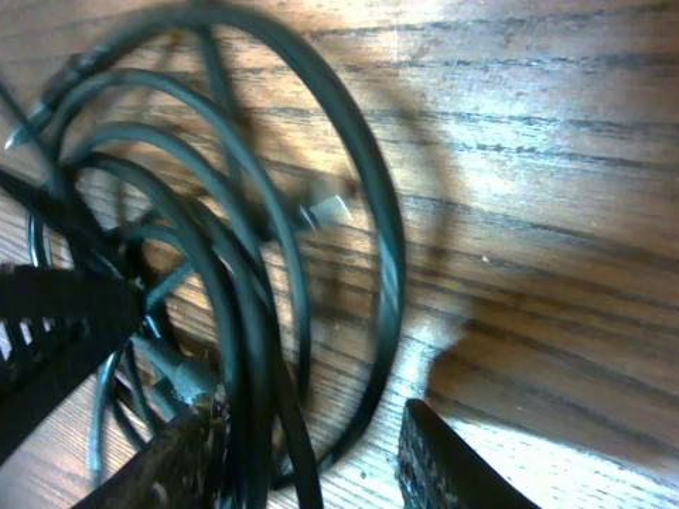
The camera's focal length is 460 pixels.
The distance between the camera and pixel [375, 183] comes out to 3.5 in.
Looking through the camera, pixel [244, 161] is about 3.9 in away.
From the camera's viewpoint, the farther of pixel [620, 232] and pixel [126, 293] is pixel [126, 293].
The distance between the camera and pixel [631, 270] comes out to 2.9 in.
From the lens, pixel [399, 57] is about 3.1 in away.
The distance of pixel [375, 183] from pixel [126, 293] is about 3.0 in.
